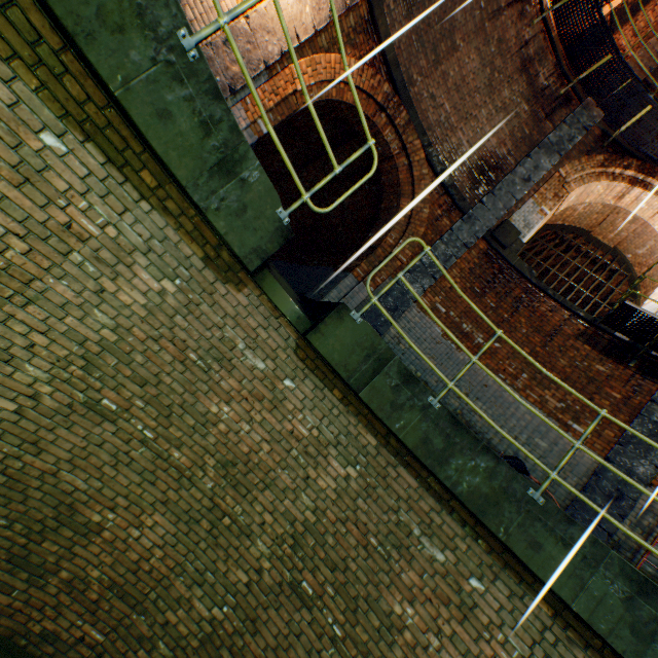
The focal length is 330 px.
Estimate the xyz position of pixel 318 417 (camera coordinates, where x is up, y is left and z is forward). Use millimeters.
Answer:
(-1142, 139, 4227)

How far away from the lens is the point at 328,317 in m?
3.87

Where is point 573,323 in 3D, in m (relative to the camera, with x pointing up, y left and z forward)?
(0.13, -5.75, 7.75)

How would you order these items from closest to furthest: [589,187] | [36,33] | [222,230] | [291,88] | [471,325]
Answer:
[36,33]
[222,230]
[291,88]
[471,325]
[589,187]

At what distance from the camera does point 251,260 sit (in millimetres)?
3334

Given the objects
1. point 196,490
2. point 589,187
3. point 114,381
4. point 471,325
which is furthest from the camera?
point 589,187

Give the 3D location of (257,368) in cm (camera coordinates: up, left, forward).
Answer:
(-48, 86, 398)

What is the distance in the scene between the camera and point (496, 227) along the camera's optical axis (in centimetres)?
830

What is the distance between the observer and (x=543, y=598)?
136 inches

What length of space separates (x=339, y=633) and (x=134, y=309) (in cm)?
418

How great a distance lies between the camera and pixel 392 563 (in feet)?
12.7

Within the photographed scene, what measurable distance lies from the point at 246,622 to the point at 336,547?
51.1 inches

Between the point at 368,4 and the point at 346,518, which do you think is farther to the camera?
the point at 368,4

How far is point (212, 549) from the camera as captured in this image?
390 cm

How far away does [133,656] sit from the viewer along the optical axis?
3668mm

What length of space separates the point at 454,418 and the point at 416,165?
617 cm

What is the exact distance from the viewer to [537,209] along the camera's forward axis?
8492 mm

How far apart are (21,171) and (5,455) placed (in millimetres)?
2597

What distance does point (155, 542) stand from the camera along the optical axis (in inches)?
149

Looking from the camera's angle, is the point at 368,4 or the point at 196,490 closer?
the point at 196,490

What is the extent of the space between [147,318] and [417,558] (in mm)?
4060

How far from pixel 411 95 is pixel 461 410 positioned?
718 centimetres

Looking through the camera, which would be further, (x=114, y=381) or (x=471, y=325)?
(x=471, y=325)
